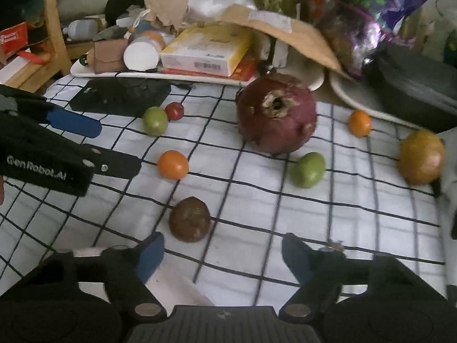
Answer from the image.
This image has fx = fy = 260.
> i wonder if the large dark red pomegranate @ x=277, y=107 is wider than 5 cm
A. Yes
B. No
A.
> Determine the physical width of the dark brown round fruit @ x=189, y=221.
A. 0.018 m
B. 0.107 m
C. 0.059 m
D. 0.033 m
D.
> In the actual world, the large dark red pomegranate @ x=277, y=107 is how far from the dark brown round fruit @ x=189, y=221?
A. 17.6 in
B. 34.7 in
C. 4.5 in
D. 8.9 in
C.
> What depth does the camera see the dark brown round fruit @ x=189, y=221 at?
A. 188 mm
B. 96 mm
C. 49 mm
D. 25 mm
A.
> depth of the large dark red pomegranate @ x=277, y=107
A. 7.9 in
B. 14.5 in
A.
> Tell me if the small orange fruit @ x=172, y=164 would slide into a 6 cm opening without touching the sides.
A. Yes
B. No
A.
